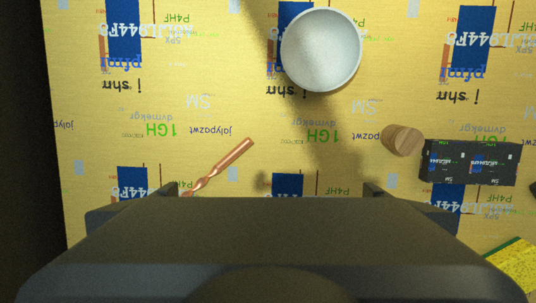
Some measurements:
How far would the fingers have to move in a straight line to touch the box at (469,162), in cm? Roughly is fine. ~32 cm.
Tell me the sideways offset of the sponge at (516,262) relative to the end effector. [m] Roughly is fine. Right: 0.33 m.
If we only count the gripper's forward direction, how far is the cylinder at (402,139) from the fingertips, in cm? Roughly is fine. ~16 cm.
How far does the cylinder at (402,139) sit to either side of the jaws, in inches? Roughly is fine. Right: 6 in.
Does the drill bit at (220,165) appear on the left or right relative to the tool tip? Left.
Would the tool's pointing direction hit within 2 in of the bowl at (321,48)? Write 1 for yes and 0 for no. 0
